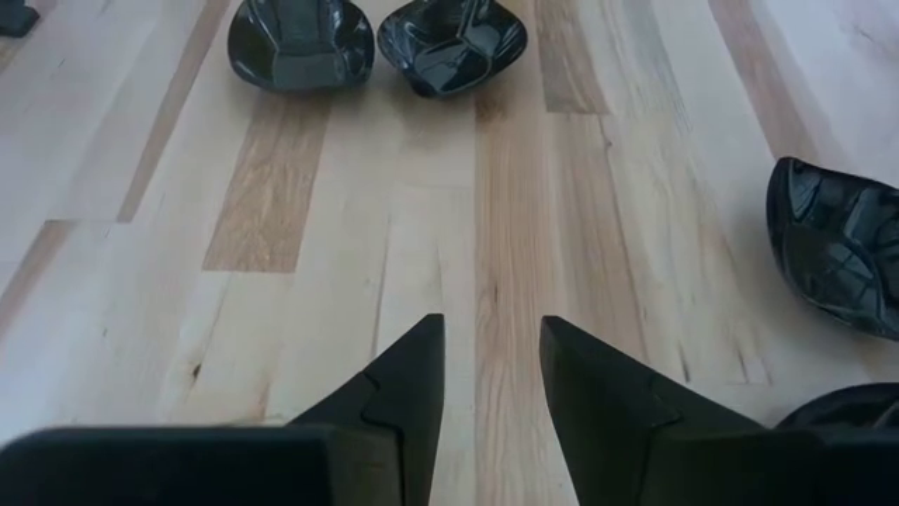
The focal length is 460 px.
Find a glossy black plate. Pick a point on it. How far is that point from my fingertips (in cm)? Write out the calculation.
Where the fingertips would meet: at (493, 334), depth ≈ 10.9 cm
Glossy black plate: at (451, 41), depth ≈ 27.1 cm
Forward = object depth − fingertip depth = 27.1 − 10.9 = 16.2 cm
Right of the fingertips ≈ -0.9 cm
Down from the fingertips ≈ -14.6 cm
Straight-line distance = √(forward² + right² + down²) = √(16.2² + (-0.9)² + (-14.6)²) = 21.8 cm
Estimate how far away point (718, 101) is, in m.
0.29
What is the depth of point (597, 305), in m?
0.22
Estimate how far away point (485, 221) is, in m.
0.24
